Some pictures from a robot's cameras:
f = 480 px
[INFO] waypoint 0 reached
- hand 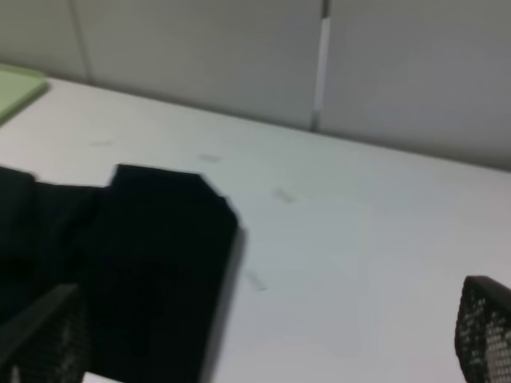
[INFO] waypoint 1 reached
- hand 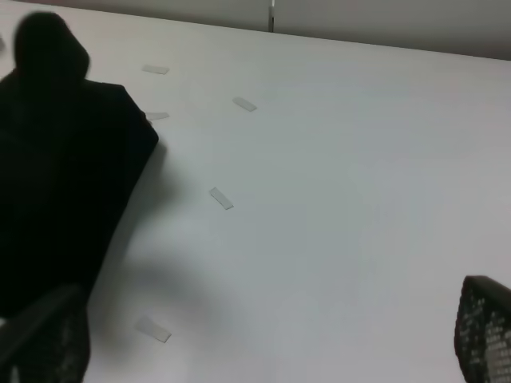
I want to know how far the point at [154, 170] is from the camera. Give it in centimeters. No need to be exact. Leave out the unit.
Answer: 49
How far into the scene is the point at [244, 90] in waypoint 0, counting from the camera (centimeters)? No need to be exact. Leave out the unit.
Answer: 76
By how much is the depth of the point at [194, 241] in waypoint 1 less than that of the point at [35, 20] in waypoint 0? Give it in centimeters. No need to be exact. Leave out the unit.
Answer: 35
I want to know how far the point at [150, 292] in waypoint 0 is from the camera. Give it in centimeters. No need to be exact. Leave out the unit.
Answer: 47
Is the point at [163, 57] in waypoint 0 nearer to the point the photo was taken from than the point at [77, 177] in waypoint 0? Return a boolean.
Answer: false
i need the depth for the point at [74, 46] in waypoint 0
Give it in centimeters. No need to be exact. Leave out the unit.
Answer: 79
